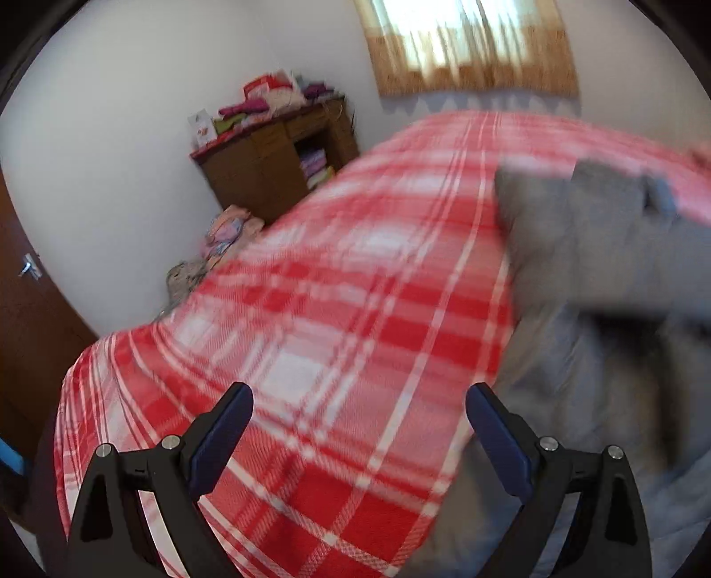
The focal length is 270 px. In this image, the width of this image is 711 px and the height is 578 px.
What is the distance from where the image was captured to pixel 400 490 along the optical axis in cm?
12.0

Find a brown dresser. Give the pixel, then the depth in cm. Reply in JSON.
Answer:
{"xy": [276, 165], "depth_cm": 142.9}

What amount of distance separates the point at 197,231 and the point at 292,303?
1.720 m

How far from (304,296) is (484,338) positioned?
16.0cm

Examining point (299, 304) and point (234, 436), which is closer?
point (234, 436)

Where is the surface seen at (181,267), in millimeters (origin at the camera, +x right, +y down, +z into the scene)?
(-1091, -221, 1457)

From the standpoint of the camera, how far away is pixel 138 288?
4.178 feet

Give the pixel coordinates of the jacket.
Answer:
(600,249)

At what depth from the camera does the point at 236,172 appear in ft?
4.640

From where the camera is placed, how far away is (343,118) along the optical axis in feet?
5.931

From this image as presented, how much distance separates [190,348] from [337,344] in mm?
165

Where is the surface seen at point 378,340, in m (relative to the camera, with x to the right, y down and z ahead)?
(0.015, 0.026, 0.197)

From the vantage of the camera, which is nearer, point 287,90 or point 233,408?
point 233,408

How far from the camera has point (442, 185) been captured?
1.219 ft

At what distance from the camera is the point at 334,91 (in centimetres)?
170.9

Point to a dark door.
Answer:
(27, 311)

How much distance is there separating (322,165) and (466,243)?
187.0 centimetres

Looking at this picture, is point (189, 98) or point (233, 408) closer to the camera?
point (233, 408)

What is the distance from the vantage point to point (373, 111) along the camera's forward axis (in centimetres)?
181.8

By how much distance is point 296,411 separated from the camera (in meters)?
0.170
